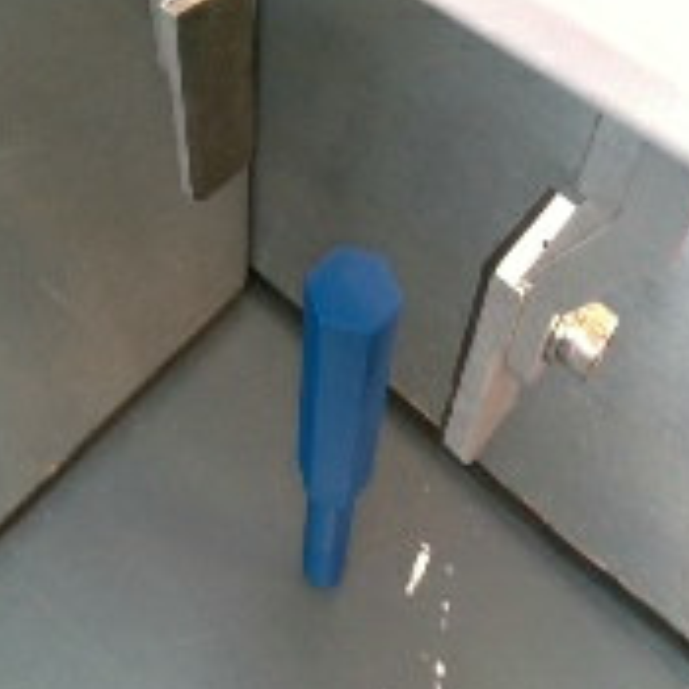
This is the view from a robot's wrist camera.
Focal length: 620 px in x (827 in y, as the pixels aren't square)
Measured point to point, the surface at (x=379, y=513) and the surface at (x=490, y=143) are 11.4 cm apart.
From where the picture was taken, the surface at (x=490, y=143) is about 24.5 cm away.
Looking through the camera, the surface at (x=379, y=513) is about 23.1 cm away.
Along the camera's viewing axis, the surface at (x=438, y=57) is 25.4 cm out.
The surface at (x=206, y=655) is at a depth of 19.5 cm.
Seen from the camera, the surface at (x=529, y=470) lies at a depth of 22.8 cm.
